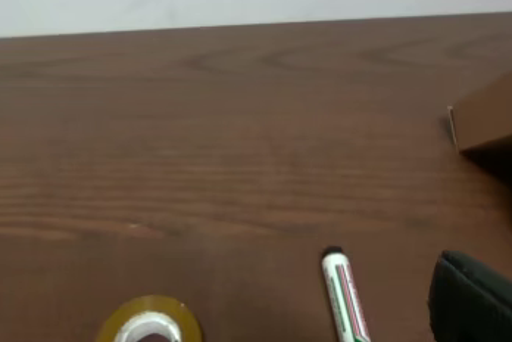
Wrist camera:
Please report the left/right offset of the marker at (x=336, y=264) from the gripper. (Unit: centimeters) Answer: Should be 7.6 centimeters to the right.
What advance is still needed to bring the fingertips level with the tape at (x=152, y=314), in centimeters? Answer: About 10.6 centimeters, forward only.
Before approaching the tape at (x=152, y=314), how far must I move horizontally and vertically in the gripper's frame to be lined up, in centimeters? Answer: It's 2.7 centimeters to the left and 13.9 centimeters down in the gripper's frame.
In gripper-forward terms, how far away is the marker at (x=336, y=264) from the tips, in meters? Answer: The marker at (x=336, y=264) is 0.134 meters ahead.
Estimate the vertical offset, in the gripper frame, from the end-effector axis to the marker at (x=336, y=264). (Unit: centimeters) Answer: It's 13.1 centimeters down.
